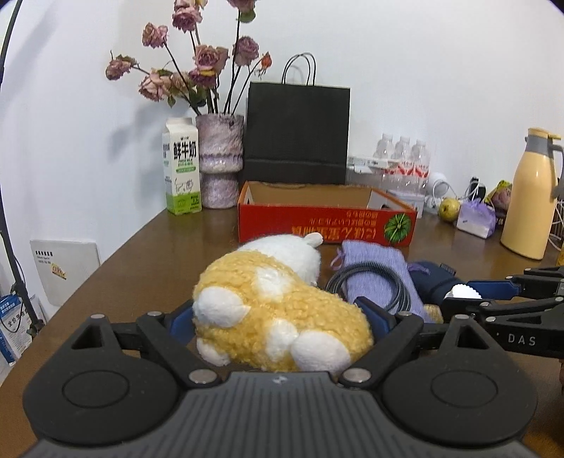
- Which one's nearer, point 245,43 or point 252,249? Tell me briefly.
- Point 252,249 is closest.
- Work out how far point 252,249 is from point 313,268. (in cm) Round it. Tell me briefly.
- My estimate is 5 centimeters.
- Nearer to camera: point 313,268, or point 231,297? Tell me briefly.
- point 231,297
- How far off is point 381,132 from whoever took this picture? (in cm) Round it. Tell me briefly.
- Approximately 72 centimeters.
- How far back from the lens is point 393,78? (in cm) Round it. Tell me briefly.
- Close to 66 centimeters.
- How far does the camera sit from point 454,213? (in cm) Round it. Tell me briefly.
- Depth: 62 centimeters.
